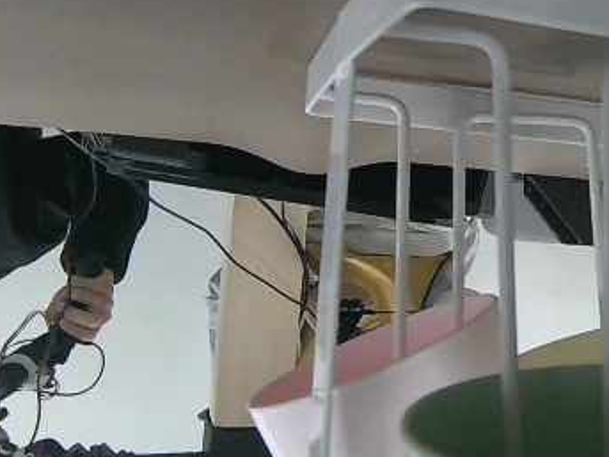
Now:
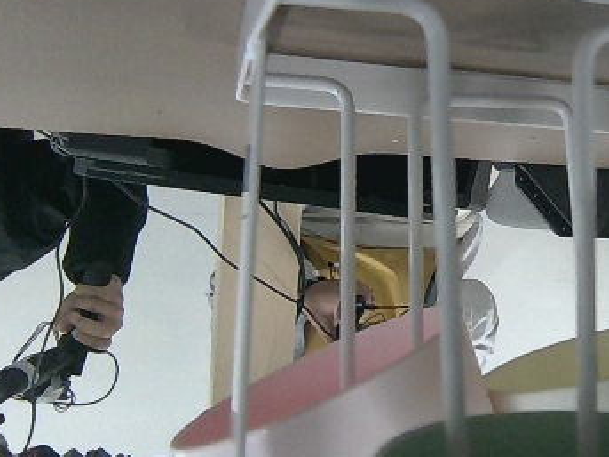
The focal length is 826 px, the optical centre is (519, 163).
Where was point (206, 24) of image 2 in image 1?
[287, 45]
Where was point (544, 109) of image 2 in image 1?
[568, 126]
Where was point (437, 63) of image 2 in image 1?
[499, 86]
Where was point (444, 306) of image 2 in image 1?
[501, 284]
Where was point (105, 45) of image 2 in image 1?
[189, 59]
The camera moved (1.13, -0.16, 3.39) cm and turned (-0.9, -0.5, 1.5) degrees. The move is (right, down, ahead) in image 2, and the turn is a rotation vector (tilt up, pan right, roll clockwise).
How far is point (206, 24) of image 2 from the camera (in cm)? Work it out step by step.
Match in image 1: (287, 45)
Lens distortion: small
With the camera's turn undone = (287, 45) rotated by (0.9, 0.5, -1.5) degrees = (291, 38)
Parallax in x = 291 - 206 = 85 px
Pixels from centre = 291 - 519 = -228 px
Depth = (focal length · move right - pixels from centre · move ahead) / parallax = (826 · 1.13 - (-228) · 3.39) / 85 = (933.38 - (-772.92)) / 85 = 1706.3 / 85 = 20.1 cm
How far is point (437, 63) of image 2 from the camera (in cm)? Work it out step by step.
Match in image 1: (499, 86)
Lens distortion: small
With the camera's turn undone = (499, 86) rotated by (0.9, 0.5, -1.5) degrees = (504, 73)
Parallax in x = 504 - 437 = 67 px
Pixels from centre = 504 - 519 = -15 px
Depth = (focal length · move right - pixels from centre · move ahead) / parallax = (826 · 1.13 - (-15) · 3.39) / 67 = (933.38 - (-50.85)) / 67 = 984.23 / 67 = 14.7 cm
